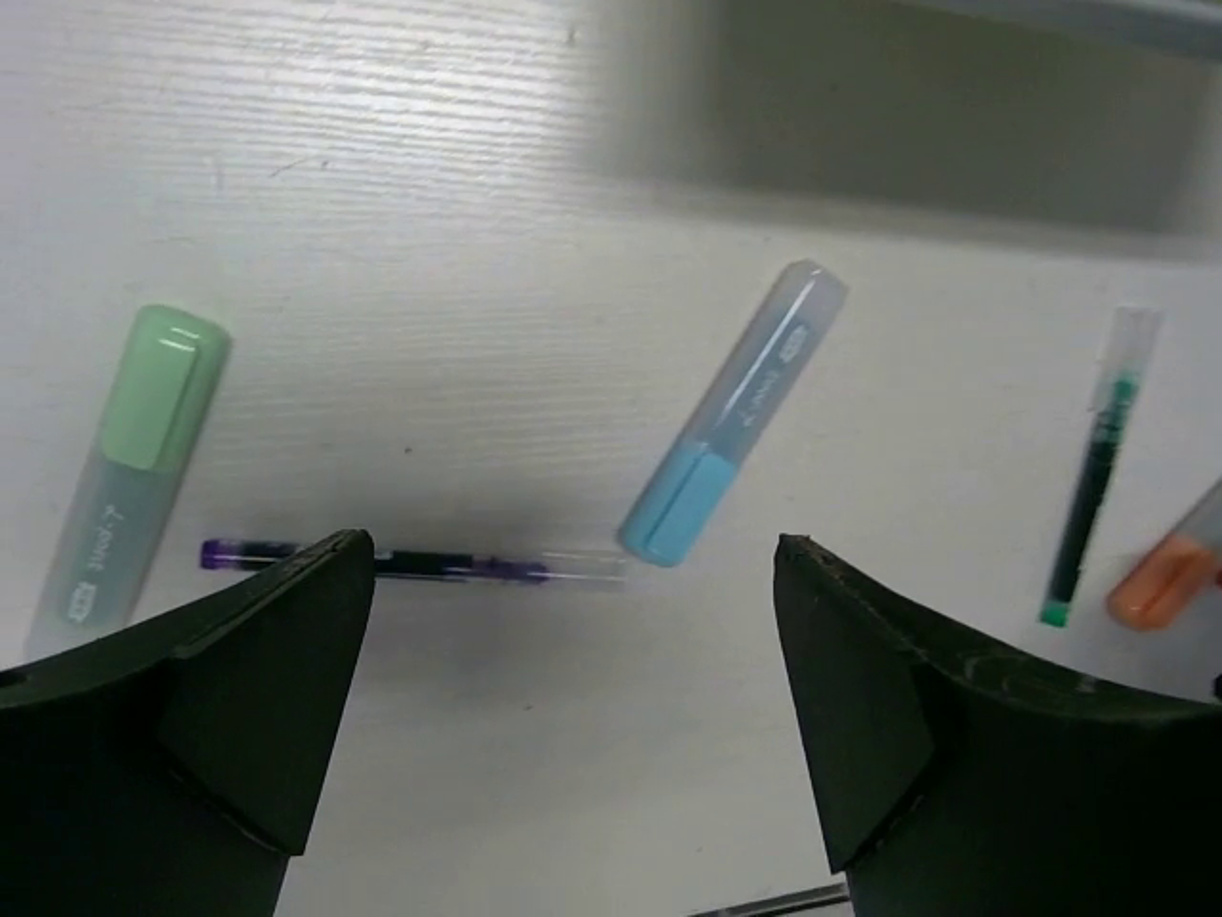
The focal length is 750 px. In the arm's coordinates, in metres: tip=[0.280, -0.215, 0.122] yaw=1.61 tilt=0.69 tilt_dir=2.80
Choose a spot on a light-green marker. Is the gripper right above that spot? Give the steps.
Light-green marker: at (136, 476)
Spot straight below the gripper: (488, 438)
Gap right in the picture ≈ -0.103 m
Gap up in the picture ≈ -0.002 m
Picture right, in the arm's axes = (cos(yaw), sin(yaw)) = (cos(1.61), sin(1.61)) = (-0.039, 0.999)
Picture up, in the arm's axes = (-sin(yaw), cos(yaw)) = (-0.999, -0.039)
Move = gap right * picture right + gap up * picture up = -0.103 * (-0.039, 0.999) + (-0.002) * (-0.999, -0.039) = (0.006, -0.103) m
Target = tip + move = (0.280, -0.215) + (0.006, -0.103) = (0.286, -0.318) m
Length of the move = sqrt(0.006^2 + (-0.103)^2) = 0.103 m
Lined up (within 0.02 m)? 0.103 >= 0.02, so no
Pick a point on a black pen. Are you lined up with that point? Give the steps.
Black pen: at (459, 566)
Spot straight below the gripper: (488, 438)
Gap right in the picture ≈ -0.012 m
Gap up in the picture ≈ -0.045 m
Picture right, in the arm's axes = (cos(yaw), sin(yaw)) = (cos(1.61), sin(1.61)) = (-0.039, 0.999)
Picture up, in the arm's axes = (-sin(yaw), cos(yaw)) = (-0.999, -0.039)
Move = gap right * picture right + gap up * picture up = -0.012 * (-0.039, 0.999) + (-0.045) * (-0.999, -0.039) = (0.045, -0.010) m
Target = tip + move = (0.280, -0.215) + (0.045, -0.010) = (0.325, -0.225) m
Length of the move = sqrt(0.045^2 + (-0.010)^2) = 0.046 m
Lined up (within 0.02 m)? 0.046 >= 0.02, so no
